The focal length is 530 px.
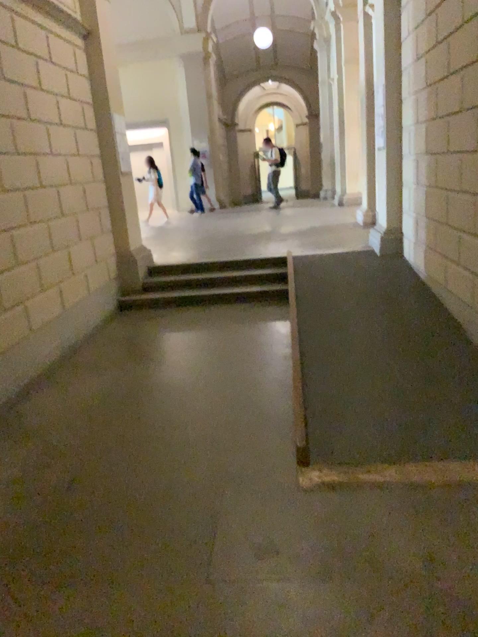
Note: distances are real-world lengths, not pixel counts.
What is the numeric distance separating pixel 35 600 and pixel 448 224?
3.72 m

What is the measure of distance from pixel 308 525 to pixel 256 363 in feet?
6.61

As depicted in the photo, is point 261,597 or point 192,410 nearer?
point 261,597

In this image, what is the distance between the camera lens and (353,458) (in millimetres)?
2701

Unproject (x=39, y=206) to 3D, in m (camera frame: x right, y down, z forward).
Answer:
(-1.68, -0.89, 4.51)

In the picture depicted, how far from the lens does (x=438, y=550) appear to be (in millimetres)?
2066

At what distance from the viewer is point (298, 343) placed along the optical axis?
13.2 ft

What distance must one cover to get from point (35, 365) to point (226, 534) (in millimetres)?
2562

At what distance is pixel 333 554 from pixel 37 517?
1.38m

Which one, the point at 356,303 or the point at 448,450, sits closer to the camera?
the point at 448,450

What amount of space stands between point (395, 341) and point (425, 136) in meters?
1.95

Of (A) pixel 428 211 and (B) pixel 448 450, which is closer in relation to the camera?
(B) pixel 448 450

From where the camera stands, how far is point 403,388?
10.8 ft

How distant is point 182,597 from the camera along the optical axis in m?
1.95

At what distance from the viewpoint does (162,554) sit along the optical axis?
2.17m

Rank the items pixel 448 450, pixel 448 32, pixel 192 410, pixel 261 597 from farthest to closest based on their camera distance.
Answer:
pixel 448 32 > pixel 192 410 > pixel 448 450 > pixel 261 597

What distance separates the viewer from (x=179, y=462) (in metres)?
2.86

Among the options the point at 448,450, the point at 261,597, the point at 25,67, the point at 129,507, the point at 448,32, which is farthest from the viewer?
the point at 25,67

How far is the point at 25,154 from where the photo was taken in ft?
14.0

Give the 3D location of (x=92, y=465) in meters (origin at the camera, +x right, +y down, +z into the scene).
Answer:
(-0.80, 0.84, 2.92)

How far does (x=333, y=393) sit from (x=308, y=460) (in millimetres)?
703

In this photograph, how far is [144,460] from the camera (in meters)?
2.92

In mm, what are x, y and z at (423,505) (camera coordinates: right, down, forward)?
(813, 850, 2332)
